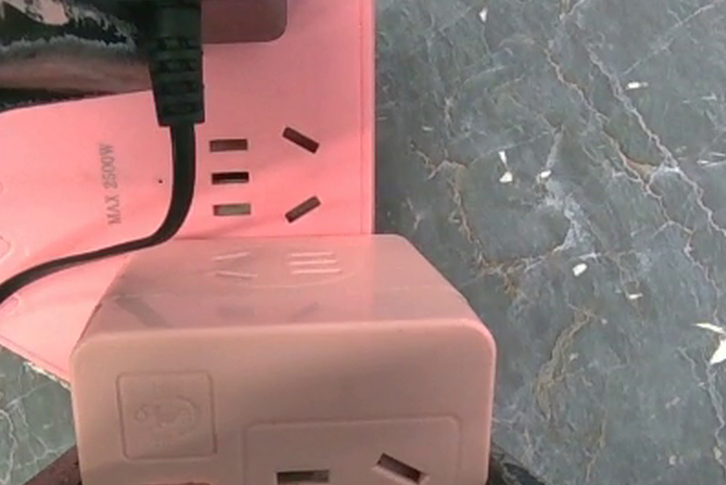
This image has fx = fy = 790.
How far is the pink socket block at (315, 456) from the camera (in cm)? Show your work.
Physical size ~ 5.8 cm
Endpoints: (81, 465), (487, 451)
Size in pixels = sqrt((487 - 81)**2 + (465 - 451)**2) = 406 px
Distance from the camera = focal length * physical size / size in pixels = 790 * 5.8 / 406 = 11.3 cm
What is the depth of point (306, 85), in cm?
15.9
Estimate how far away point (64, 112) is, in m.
0.165
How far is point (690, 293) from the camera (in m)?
0.207
